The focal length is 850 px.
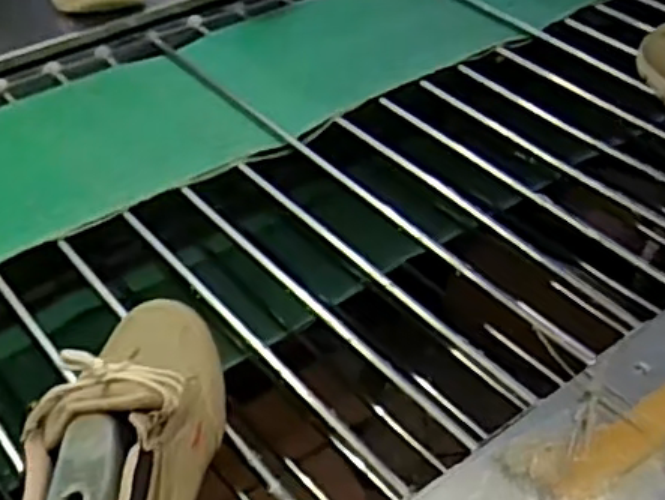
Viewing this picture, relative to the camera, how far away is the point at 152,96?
1.09 meters

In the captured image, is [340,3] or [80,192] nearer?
[80,192]

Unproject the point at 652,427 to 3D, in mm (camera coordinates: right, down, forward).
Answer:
(237, 131, 602)

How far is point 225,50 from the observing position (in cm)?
118.0

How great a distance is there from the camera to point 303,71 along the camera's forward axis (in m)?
1.12

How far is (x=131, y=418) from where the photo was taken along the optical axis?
53.2 centimetres

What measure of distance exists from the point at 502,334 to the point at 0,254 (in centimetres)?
66.1

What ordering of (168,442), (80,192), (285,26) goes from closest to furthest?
1. (168,442)
2. (80,192)
3. (285,26)

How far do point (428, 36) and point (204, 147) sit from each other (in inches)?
14.49

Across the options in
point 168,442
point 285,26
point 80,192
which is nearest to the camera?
point 168,442

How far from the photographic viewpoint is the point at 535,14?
1211mm

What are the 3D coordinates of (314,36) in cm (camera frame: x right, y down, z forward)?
(-2.1, -28.7, 119.1)

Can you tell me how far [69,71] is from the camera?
1.13 meters

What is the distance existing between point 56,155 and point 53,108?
0.11 meters

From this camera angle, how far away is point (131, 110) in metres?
1.07

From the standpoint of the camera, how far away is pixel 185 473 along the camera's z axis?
1.931 feet

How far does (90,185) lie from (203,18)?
1.308 feet

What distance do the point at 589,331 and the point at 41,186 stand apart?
0.71 m

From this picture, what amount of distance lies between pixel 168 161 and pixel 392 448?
48.2 centimetres

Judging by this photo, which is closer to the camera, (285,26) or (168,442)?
(168,442)

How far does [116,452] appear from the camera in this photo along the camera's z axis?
0.53m

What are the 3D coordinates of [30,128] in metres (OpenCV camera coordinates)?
(-0.346, -0.137, 1.035)

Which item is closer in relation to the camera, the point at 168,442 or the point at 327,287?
the point at 168,442
